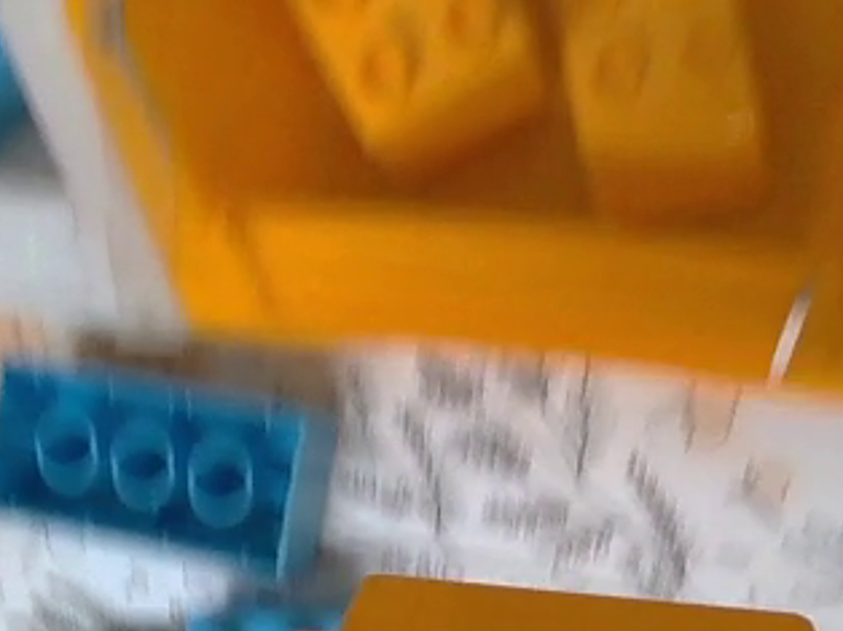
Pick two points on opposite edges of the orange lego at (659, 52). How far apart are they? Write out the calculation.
Actual size ≈ 3.2 cm
Edges: (564, 70), (743, 37)
Apparent size = √((743 − 564)² + (70 − 37)²) = 182 px
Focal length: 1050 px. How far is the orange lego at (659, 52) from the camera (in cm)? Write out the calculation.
Depth = focal length × actual size ÷ apparent size = 1050 × 3.2 ÷ 182 = 18.5 cm
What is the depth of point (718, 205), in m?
0.201
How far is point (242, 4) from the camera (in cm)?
16.8
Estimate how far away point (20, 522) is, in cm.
20.6
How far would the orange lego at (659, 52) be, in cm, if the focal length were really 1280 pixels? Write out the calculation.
Depth = focal length × actual size ÷ apparent size = 1280 × 3.2 ÷ 182 = 22.5 cm
